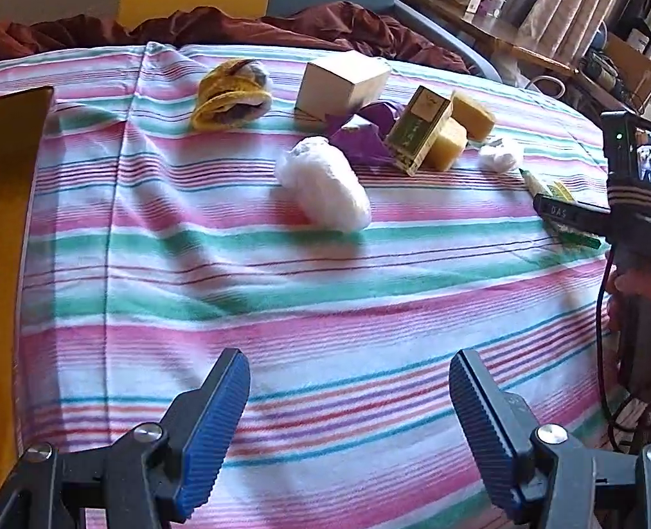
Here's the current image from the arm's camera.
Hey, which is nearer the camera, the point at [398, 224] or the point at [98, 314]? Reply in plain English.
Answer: It looks like the point at [98, 314] is nearer.
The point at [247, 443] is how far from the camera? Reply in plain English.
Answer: 156 mm or so.
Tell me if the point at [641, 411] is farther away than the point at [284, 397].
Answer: Yep
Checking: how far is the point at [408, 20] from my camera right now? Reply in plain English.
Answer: That's 908 mm.
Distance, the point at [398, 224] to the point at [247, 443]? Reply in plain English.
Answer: It's about 181 mm.
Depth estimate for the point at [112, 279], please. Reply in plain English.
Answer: 188 mm or so.
